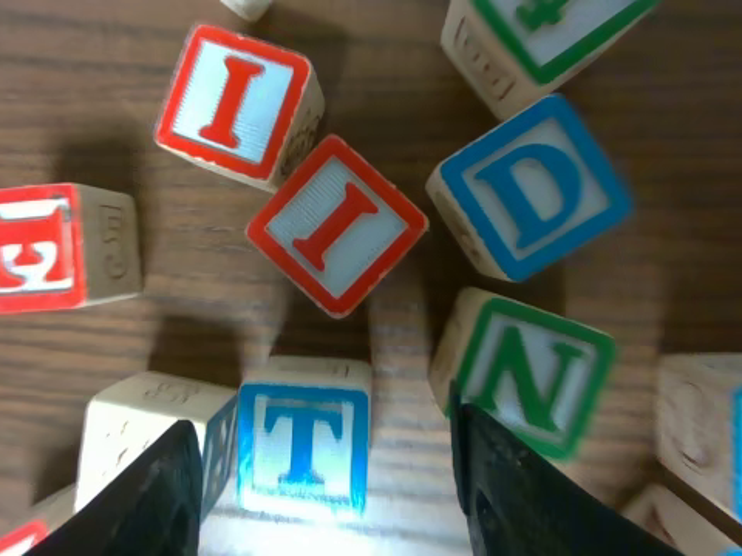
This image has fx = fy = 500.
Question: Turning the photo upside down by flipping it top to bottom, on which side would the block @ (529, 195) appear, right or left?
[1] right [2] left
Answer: [1] right

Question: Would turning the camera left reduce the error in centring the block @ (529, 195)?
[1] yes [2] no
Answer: [2] no

